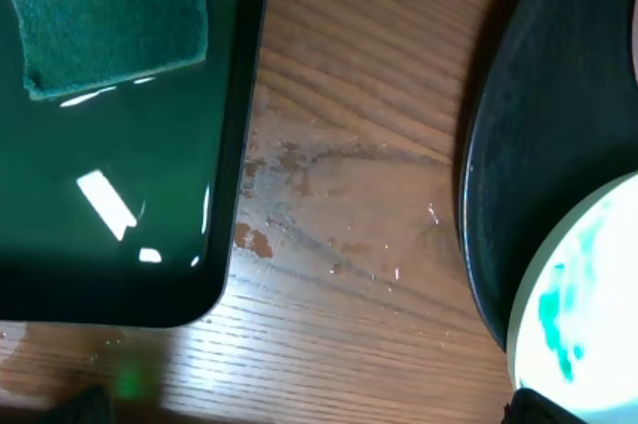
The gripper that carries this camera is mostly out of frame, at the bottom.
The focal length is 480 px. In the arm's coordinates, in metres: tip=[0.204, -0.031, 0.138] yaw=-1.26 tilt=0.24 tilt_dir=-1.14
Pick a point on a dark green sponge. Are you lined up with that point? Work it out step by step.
Dark green sponge: pixel (107, 27)
Going straight down, the gripper lands at: (240, 206)
Offset right in the image: about -0.043 m
Offset up in the image: about 0.069 m
Image right, in the arm's axes = (cos(yaw), sin(yaw)) = (cos(-1.26), sin(-1.26)) = (0.306, -0.952)
Image up, in the arm's axes = (-sin(yaw), cos(yaw)) = (0.952, 0.306)
Move = offset right * image right + offset up * image up = -0.043 * (0.306, -0.952) + 0.069 * (0.952, 0.306) = (0.053, 0.062) m
Goal = tip + move = (0.204, -0.031) + (0.053, 0.062) = (0.257, 0.031) m
Length of the move = sqrt(0.053^2 + 0.062^2) = 0.082 m
Lined up (within 0.02 m)? 0.082 >= 0.02, so no
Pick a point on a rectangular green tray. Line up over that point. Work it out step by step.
Rectangular green tray: pixel (11, 166)
Going straight down, the gripper lands at: (240, 206)
Offset right in the image: about -0.093 m
Offset up in the image: about 0.015 m
Image right, in the arm's axes = (cos(yaw), sin(yaw)) = (cos(-1.26), sin(-1.26)) = (0.306, -0.952)
Image up, in the arm's axes = (-sin(yaw), cos(yaw)) = (0.952, 0.306)
Move = offset right * image right + offset up * image up = -0.093 * (0.306, -0.952) + 0.015 * (0.952, 0.306) = (-0.014, 0.093) m
Goal = tip + move = (0.204, -0.031) + (-0.014, 0.093) = (0.190, 0.062) m
Length of the move = sqrt((-0.014)^2 + 0.093^2) = 0.094 m
Lined up to begin with (within 0.02 m)? 0.094 >= 0.02, so no
